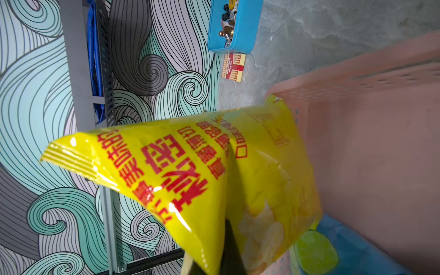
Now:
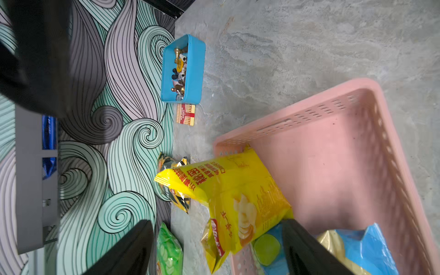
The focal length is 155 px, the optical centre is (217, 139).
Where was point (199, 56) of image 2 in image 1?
out of view
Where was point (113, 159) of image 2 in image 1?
[159, 112]
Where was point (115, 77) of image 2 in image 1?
[160, 20]
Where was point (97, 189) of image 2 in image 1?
hidden
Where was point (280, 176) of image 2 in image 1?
[360, 170]
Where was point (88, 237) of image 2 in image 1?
hidden
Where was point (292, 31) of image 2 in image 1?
out of view
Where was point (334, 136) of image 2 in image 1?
out of view
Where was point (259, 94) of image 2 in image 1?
[355, 28]
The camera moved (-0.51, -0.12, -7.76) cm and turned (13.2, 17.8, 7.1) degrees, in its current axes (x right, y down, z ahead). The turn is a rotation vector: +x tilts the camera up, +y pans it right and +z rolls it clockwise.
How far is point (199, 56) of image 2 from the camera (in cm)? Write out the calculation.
Match in image 1: out of view, so can't triangulate
Depth ≈ 46.7 cm
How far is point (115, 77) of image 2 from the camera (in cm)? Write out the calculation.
Match in image 1: (160, 20)
Lens distortion: small, but non-square pixels can throw off triangulation
Depth ≈ 54.0 cm
